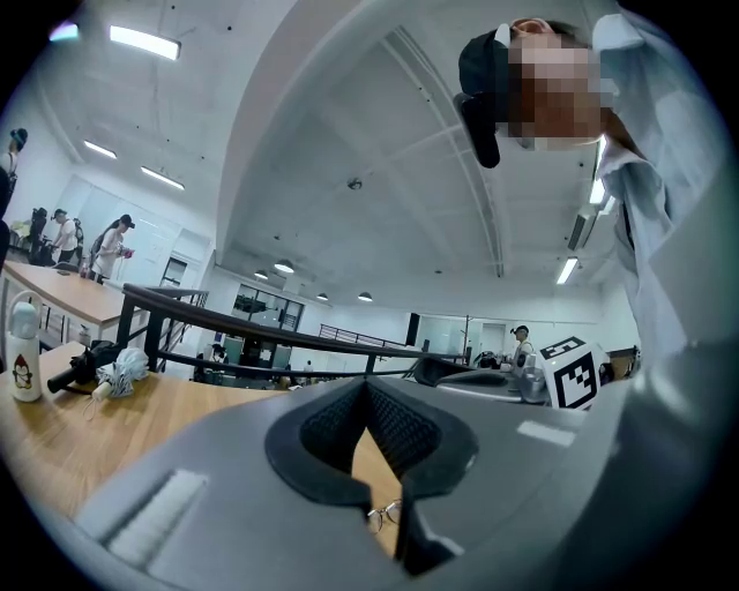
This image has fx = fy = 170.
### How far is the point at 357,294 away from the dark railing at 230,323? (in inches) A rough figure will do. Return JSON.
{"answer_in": 229}

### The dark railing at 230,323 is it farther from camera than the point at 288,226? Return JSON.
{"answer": false}

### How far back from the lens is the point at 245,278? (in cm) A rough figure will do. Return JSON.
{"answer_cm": 552}

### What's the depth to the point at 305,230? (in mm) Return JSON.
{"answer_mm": 4598}

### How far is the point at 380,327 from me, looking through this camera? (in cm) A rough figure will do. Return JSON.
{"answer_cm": 605}

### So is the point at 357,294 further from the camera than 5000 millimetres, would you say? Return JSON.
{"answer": true}

